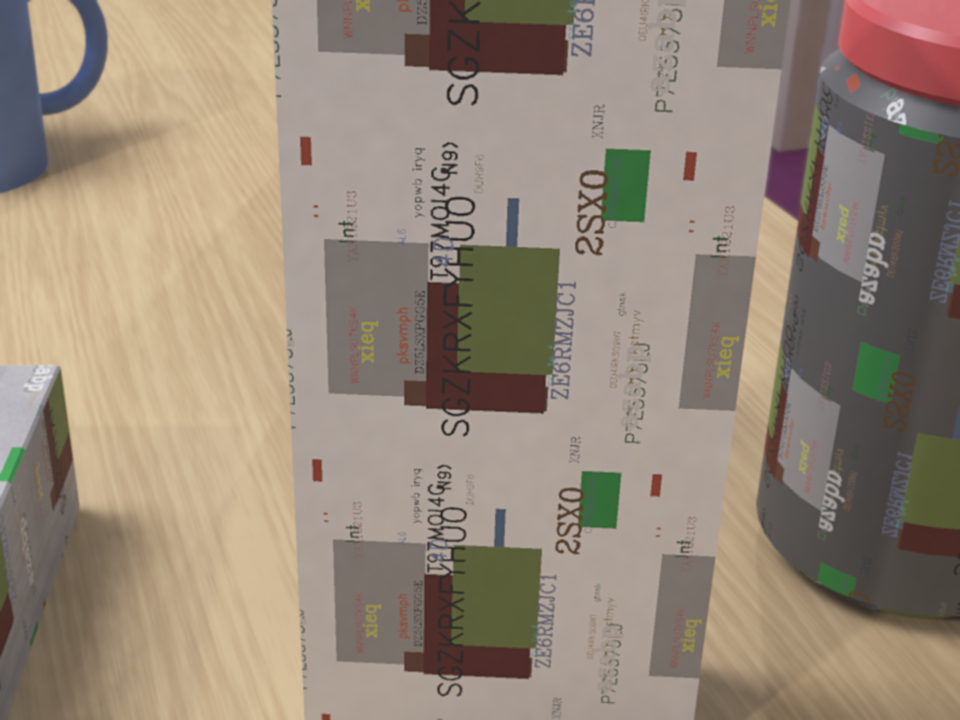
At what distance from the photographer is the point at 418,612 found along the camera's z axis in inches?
11.93

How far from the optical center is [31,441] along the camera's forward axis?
1.145 feet

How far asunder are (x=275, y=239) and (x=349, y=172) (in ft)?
1.033

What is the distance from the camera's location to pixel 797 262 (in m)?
0.356

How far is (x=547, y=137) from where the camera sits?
9.82 inches

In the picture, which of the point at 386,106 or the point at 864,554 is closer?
the point at 386,106

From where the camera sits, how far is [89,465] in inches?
16.56

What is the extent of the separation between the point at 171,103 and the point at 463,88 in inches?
19.08

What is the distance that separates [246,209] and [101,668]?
281 mm

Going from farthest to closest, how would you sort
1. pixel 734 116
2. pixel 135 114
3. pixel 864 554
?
pixel 135 114, pixel 864 554, pixel 734 116

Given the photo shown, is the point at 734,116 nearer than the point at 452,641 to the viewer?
Yes

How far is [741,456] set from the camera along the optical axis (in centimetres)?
43.4

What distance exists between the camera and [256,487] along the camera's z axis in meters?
0.413

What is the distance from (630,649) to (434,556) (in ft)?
0.158

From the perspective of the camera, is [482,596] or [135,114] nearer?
[482,596]

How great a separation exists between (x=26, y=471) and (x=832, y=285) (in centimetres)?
20.0

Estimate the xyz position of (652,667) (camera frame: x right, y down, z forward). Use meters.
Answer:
(0.038, 0.067, 0.308)

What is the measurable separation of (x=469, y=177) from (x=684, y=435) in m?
0.068

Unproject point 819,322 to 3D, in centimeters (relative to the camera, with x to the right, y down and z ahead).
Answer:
(8.3, -0.9, 34.7)

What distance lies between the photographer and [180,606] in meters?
0.365

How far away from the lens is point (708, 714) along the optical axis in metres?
0.336

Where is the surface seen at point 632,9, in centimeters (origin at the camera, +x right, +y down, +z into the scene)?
(2.6, -5.9, 23.8)

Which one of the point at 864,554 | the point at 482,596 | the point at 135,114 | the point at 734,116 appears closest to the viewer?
the point at 734,116
